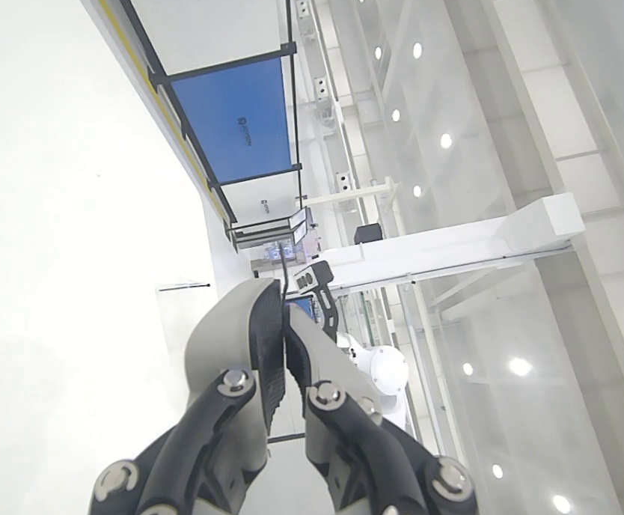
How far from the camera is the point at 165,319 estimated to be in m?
0.436

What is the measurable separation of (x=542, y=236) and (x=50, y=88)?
457.8cm

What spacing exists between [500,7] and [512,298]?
358.7 centimetres

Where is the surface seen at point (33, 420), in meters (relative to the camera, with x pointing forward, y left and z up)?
(0.189, 0.180, -0.104)

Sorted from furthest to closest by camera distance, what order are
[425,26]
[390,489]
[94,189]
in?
[425,26]
[94,189]
[390,489]

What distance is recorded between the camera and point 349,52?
6.863 meters

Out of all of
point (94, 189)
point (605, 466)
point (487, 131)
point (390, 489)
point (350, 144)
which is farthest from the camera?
point (350, 144)

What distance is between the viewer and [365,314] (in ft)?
19.851

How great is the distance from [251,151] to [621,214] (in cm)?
414.6

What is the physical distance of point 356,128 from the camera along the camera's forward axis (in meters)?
6.732

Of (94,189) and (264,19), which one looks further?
(264,19)

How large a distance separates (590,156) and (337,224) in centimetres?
335.5

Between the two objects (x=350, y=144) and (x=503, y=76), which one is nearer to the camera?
(x=503, y=76)

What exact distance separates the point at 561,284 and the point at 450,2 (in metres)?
4.205

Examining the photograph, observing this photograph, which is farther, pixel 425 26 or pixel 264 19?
pixel 425 26

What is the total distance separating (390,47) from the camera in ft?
21.043

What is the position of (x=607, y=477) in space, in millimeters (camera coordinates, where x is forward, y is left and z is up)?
(3332, -3015, -2241)

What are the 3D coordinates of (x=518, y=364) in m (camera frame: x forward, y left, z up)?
(4.380, -2.639, -1.393)

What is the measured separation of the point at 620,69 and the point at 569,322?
2.662 m

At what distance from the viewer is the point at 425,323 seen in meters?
5.714

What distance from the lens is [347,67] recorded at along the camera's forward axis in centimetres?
683.0

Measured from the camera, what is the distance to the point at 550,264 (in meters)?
4.397

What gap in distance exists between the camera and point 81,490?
20.9cm
